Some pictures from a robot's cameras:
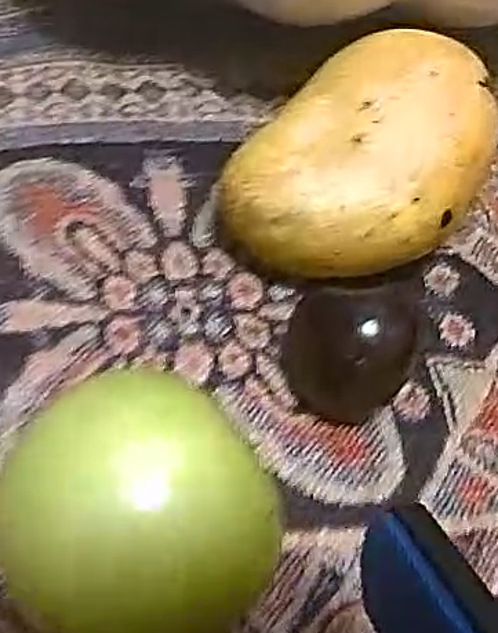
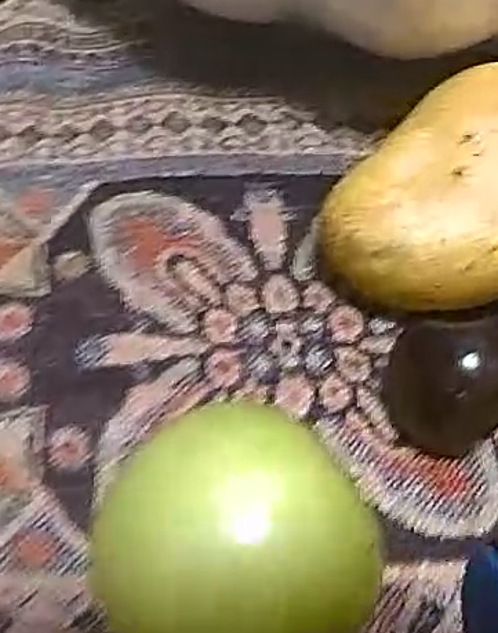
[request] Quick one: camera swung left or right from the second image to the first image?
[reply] Right
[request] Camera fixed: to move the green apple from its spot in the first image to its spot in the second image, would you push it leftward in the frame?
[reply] No
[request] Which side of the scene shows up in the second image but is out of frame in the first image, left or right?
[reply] Left
